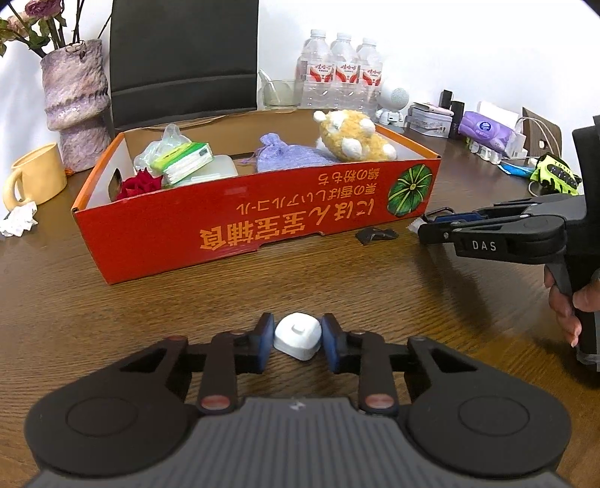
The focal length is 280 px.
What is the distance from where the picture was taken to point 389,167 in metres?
0.230

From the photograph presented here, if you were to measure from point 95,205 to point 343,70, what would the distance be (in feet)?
1.779

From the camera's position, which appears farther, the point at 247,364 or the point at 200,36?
the point at 200,36

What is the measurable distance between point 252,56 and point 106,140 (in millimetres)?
314

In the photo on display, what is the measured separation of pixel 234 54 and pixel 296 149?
0.778ft

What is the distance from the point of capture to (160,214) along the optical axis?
6.79 inches

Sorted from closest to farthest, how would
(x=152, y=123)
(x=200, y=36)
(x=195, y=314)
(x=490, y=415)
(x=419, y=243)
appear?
(x=490, y=415) < (x=195, y=314) < (x=419, y=243) < (x=200, y=36) < (x=152, y=123)

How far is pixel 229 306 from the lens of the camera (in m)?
0.187

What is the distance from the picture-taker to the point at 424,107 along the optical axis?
0.620m

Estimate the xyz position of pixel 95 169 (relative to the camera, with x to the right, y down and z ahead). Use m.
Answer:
(-0.183, -0.074, 0.196)

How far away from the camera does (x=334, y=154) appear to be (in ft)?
0.914

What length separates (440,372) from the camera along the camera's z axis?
0.068 m

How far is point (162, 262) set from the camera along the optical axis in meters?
0.199

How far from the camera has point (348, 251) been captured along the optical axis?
0.239 m

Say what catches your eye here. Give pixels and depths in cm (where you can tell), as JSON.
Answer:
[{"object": "vase", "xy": [75, 105]}, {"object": "purple pouch", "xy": [285, 156], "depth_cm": 31.1}, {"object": "yellow mug", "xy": [34, 180]}, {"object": "plush toy", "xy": [353, 137], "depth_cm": 26.5}, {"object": "red cardboard box", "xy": [263, 222], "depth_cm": 21.4}]

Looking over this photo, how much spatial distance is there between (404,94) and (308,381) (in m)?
0.659

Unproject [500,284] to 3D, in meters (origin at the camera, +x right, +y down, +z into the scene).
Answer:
(0.191, 0.031, 0.215)

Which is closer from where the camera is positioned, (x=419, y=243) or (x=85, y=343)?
(x=85, y=343)
